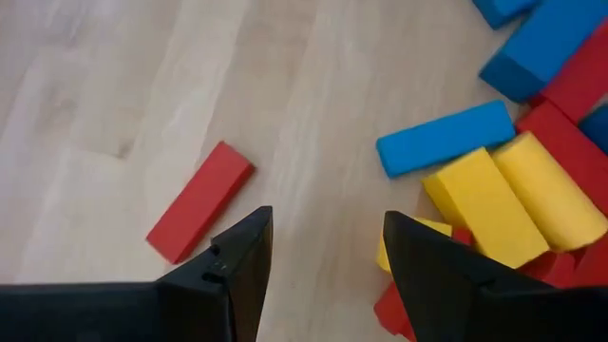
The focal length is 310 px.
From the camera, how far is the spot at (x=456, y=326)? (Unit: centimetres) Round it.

7 centimetres from the camera.

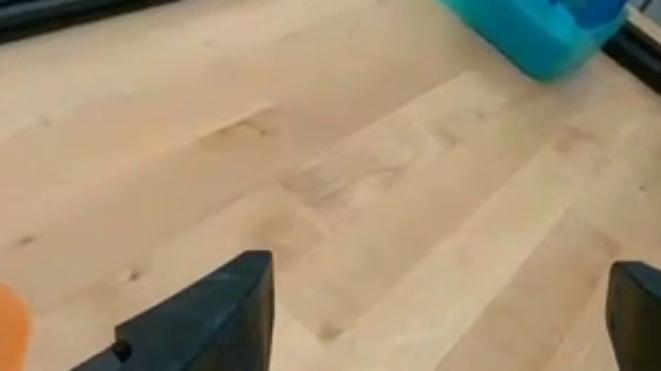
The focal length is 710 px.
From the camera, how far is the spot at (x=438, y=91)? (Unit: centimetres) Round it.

58 centimetres from the camera.

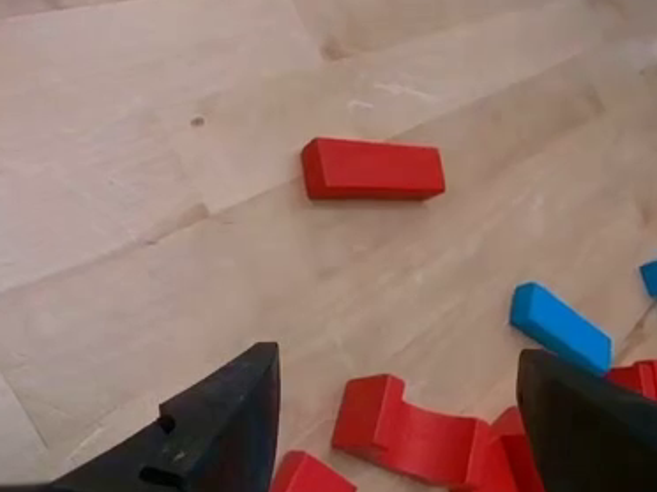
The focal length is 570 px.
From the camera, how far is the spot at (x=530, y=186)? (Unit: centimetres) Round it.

37 centimetres from the camera.

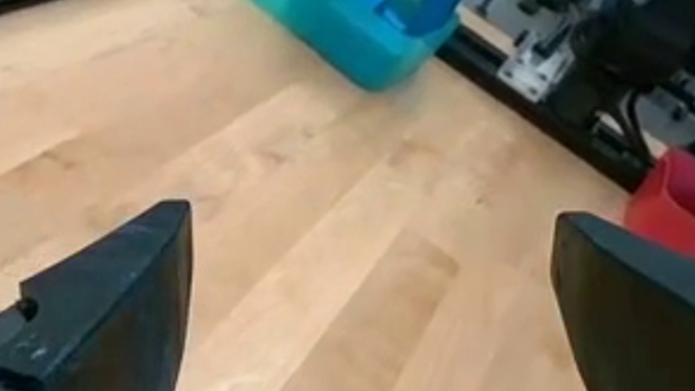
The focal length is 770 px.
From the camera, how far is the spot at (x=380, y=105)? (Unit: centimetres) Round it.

68 centimetres from the camera.

